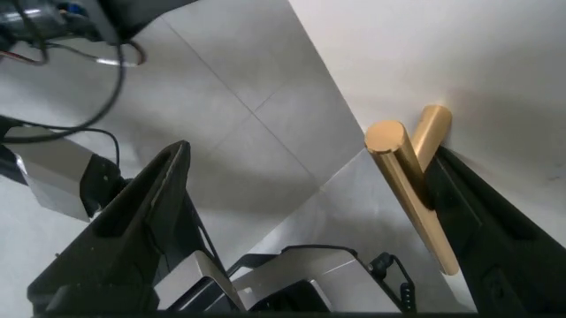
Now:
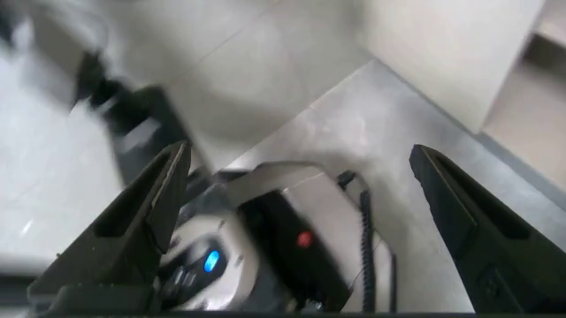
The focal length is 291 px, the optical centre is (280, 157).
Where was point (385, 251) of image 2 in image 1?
out of view
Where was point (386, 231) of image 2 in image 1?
out of view
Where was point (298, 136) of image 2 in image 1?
[333, 203]
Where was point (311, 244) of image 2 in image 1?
out of view
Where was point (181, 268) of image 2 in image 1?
out of view
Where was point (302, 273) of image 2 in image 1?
out of view
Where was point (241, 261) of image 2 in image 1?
out of view
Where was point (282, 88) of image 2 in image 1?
[310, 155]
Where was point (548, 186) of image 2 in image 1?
out of view
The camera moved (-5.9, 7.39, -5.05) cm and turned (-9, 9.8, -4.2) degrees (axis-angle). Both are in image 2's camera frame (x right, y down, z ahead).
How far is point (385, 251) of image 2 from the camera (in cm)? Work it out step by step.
Match in image 1: out of view, so can't triangulate
Depth by eye: about 52.2 cm
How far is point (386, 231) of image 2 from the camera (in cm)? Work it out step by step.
Match in image 1: out of view, so can't triangulate
Depth by eye: about 75.8 cm
